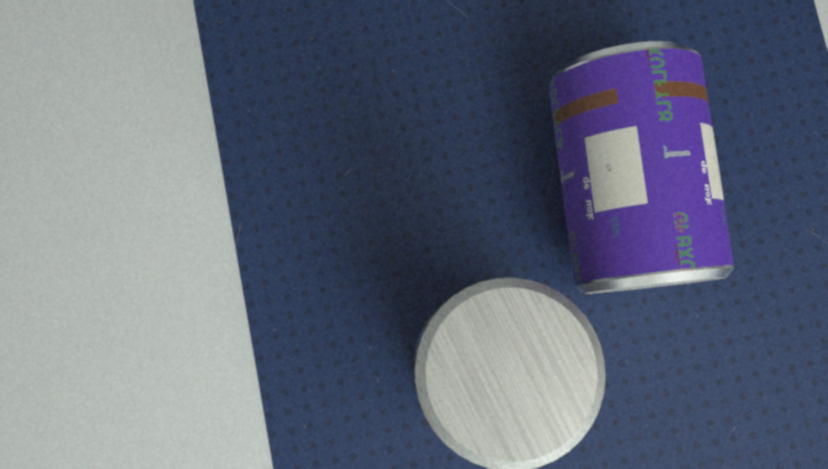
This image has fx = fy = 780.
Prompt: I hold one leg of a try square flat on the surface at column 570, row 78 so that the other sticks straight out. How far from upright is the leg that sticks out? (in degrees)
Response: 58 degrees

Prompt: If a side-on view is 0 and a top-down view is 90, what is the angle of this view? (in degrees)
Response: 83 degrees

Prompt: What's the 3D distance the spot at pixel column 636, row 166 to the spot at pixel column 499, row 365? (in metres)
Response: 0.11 meters

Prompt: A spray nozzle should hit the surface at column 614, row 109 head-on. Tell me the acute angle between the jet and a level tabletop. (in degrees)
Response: 64 degrees

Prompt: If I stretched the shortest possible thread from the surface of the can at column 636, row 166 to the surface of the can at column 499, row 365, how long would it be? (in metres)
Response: 0.02 meters

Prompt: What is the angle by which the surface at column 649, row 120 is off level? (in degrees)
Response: 3 degrees

